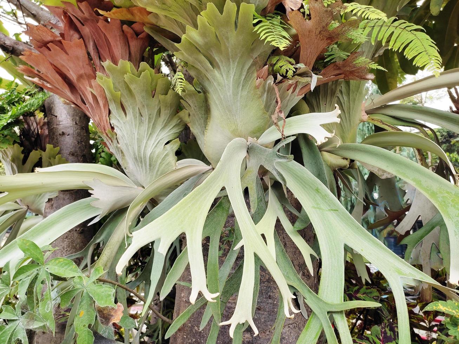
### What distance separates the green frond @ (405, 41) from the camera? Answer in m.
The camera's distance to the green frond @ (405, 41) comes out to 0.904 m.

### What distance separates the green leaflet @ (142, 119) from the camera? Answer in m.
The camera's distance to the green leaflet @ (142, 119) comes out to 1.125 m.

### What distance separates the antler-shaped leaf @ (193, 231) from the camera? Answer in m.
The camera's distance to the antler-shaped leaf @ (193, 231) comes out to 0.871 m.

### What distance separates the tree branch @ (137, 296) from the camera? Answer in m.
The camera's distance to the tree branch @ (137, 296) comes out to 1.094 m.

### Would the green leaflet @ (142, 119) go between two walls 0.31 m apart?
Yep

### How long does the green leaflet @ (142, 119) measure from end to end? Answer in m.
At full length, the green leaflet @ (142, 119) measures close to 0.324 m.

